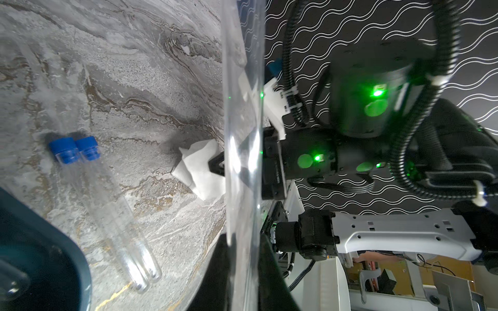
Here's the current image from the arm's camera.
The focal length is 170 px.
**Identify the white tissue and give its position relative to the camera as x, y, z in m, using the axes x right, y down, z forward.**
(-0.062, 0.051, 0.269)

